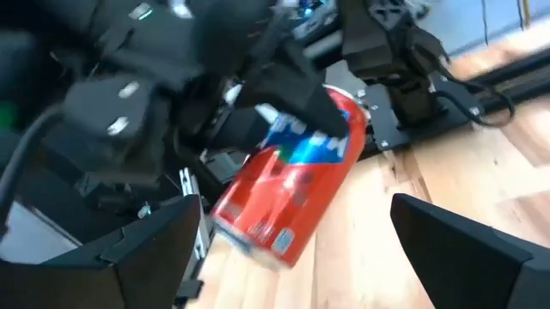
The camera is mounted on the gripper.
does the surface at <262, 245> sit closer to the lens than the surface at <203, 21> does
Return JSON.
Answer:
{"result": false}
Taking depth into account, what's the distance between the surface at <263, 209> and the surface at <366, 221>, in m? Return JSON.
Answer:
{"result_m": 0.204}
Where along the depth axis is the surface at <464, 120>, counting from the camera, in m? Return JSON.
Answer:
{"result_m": 0.329}
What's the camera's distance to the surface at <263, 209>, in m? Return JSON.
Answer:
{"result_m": 0.159}
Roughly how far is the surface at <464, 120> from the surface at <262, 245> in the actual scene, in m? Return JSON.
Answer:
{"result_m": 0.307}
